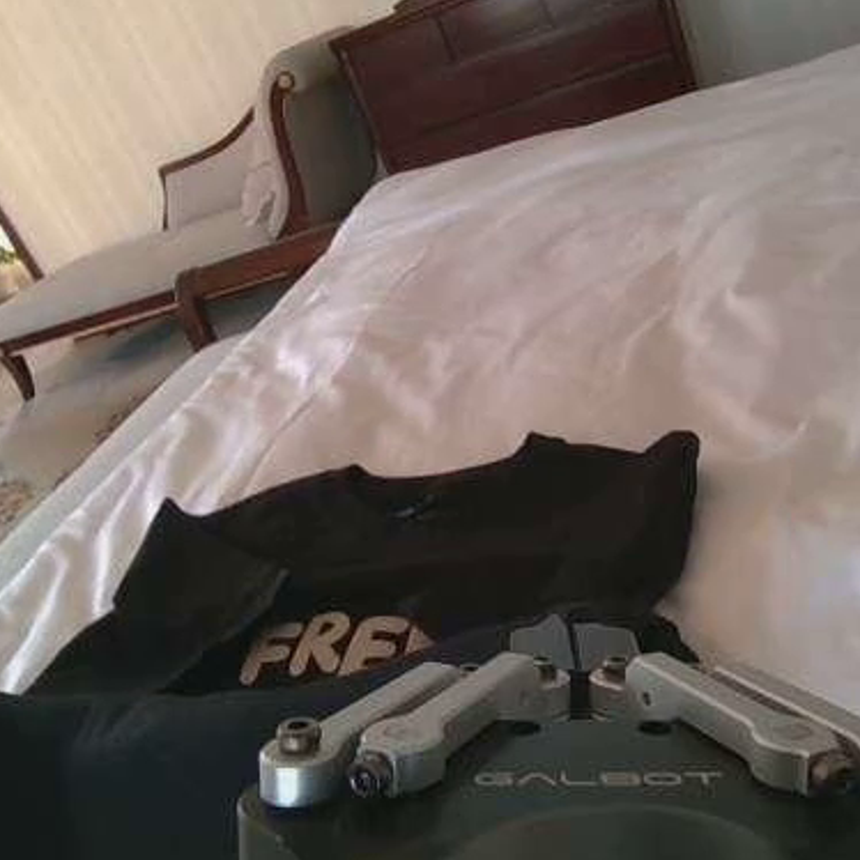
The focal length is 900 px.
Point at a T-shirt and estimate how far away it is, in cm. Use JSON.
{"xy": [346, 569], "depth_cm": 61.9}
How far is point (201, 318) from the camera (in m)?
1.986
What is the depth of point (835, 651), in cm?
43.8
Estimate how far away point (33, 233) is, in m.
4.273
